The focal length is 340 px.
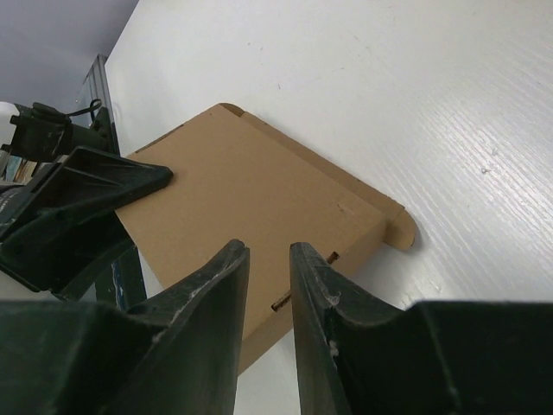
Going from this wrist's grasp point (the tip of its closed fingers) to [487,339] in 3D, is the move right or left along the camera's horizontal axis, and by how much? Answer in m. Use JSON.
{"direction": "right", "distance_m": 0.023}

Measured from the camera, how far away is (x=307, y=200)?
0.23 m

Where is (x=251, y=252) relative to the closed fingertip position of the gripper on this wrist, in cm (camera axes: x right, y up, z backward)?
(-1.2, -1.1, -6.2)

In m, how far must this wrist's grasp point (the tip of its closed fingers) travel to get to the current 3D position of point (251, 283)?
0.06

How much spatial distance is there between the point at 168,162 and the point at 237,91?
151mm

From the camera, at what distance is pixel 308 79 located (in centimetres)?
31.6

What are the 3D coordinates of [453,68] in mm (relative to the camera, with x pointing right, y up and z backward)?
(121, 92, -228)

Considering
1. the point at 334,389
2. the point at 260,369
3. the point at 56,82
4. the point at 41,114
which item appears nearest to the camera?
the point at 334,389

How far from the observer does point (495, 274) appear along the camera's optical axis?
0.622 feet

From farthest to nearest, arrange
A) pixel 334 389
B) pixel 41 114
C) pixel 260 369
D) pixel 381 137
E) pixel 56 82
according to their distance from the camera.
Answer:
pixel 56 82, pixel 41 114, pixel 260 369, pixel 381 137, pixel 334 389

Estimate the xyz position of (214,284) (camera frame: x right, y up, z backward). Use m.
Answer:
(-0.016, -0.021, -0.091)

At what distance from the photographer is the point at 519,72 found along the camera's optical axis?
20.1 centimetres

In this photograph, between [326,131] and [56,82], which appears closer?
[326,131]

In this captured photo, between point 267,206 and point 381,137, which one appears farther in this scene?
point 381,137

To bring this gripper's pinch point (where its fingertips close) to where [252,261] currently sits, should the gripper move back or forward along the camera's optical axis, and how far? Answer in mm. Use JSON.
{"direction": "forward", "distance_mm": 58}

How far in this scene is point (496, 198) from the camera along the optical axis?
19.6 centimetres

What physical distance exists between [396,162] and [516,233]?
8.6cm

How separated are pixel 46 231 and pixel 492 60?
0.32m

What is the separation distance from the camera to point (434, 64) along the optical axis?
9.34 inches

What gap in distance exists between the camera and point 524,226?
0.18m

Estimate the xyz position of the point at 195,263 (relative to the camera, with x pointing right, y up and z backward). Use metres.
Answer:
(-0.049, -0.037, -0.213)

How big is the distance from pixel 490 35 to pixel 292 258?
0.667 ft

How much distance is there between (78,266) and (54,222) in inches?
1.92

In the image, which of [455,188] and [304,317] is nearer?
[304,317]

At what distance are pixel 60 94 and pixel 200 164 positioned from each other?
0.76 metres

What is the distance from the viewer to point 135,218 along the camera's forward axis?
0.25 m

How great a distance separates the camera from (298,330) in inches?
4.43
